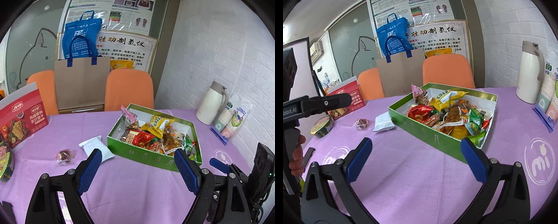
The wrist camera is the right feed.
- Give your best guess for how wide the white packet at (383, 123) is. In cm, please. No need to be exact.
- 6 centimeters
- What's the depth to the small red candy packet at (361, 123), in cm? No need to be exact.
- 34 centimeters
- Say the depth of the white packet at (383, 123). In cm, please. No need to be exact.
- 32 centimeters
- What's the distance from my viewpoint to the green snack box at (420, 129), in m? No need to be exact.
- 0.24 meters
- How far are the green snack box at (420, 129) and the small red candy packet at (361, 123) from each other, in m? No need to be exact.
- 0.23 meters
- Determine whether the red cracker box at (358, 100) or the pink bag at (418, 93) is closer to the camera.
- The pink bag
